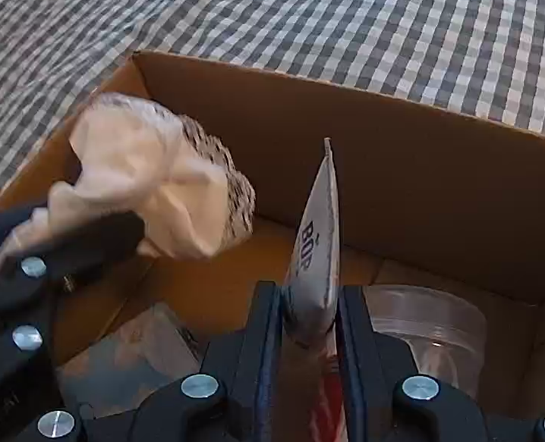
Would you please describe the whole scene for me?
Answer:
A black gripper is reaching into a brown cardboard box that sits on a checked cloth. A pale tapered item is between its fingers, and a soft cream-coloured object, a clear round container and a flat bluish-grey item are also in view.
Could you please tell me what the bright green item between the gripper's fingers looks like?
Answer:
It's white, tapered, with dark lettering.
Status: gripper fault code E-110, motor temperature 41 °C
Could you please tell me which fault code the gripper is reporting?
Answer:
The gripper is reporting fault code E-110.
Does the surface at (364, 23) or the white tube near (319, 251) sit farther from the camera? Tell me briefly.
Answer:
The surface at (364, 23) is further away.
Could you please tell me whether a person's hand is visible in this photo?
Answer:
No, there is no person's hand in view.
